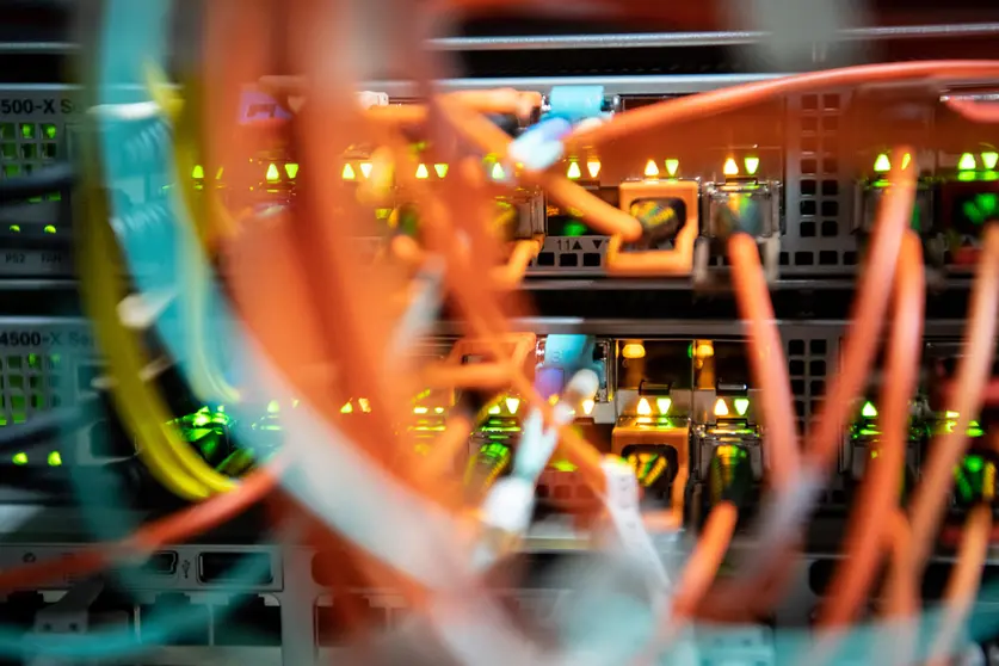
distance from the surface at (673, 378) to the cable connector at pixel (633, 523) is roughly 47 mm
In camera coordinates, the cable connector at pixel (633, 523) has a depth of 272 mm.
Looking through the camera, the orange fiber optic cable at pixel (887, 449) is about 264 mm away.
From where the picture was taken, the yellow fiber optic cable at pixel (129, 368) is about 273 mm away.
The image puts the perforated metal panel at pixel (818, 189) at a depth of 296 mm.
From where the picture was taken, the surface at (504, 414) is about 309 mm away.
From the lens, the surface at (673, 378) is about 311 mm away.
